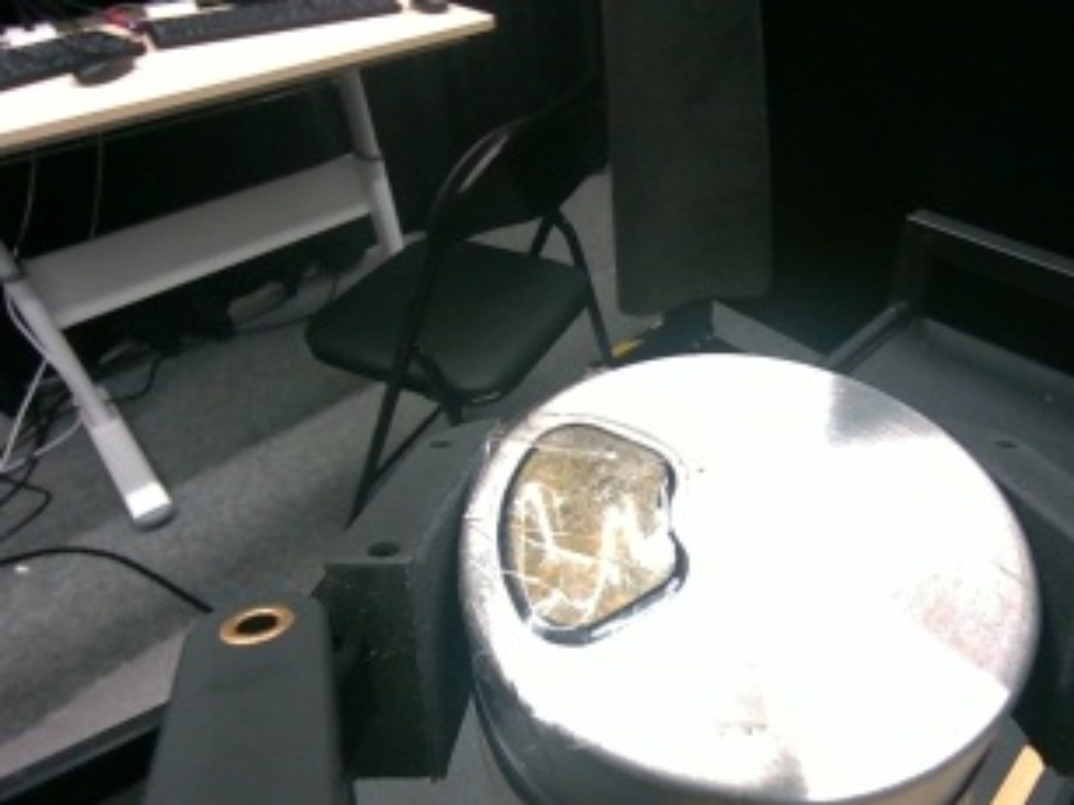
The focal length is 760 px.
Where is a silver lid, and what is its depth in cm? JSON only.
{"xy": [750, 586], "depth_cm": 7.5}
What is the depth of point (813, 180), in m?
1.37
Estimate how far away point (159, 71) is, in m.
1.25
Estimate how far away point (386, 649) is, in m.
0.07
